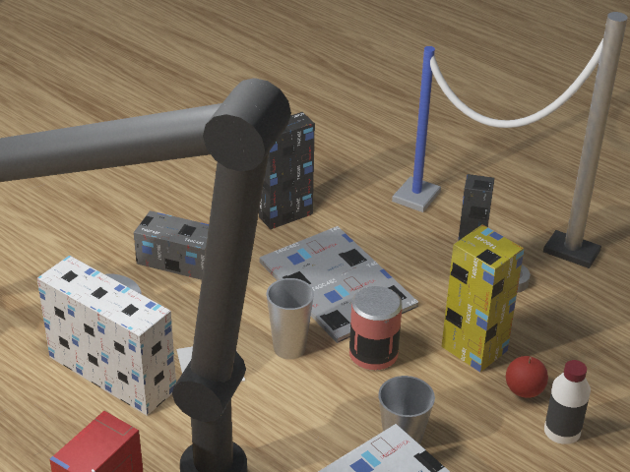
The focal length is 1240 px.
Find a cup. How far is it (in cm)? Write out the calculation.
Pixel: (289, 316)
Edges: (290, 278), (290, 359)
Span in pixels = 359 − 278 = 81 px
Physical span ≈ 12.3 cm
Distance from the camera = focal length × physical span ÷ span in pixels = 1240 × 12.3 ÷ 81 = 188.3 cm
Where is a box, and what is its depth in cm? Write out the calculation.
Pixel: (481, 297)
Edges: (448, 293), (514, 303)
Span in pixels = √((514 − 448)² + (303 − 293)²) = 67 px
Physical span ≈ 9.8 cm
Distance from the camera = focal length × physical span ÷ span in pixels = 1240 × 9.8 ÷ 67 = 181.4 cm
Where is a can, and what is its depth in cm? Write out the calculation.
Pixel: (375, 327)
Edges: (373, 370), (377, 286)
Span in pixels = √((377 − 373)² + (370 − 286)²) = 84 px
Physical span ≈ 12.6 cm
Distance from the camera = focal length × physical span ÷ span in pixels = 1240 × 12.6 ÷ 84 = 186.0 cm
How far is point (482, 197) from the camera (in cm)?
188.8
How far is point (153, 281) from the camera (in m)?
2.000
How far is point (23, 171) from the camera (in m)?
1.448
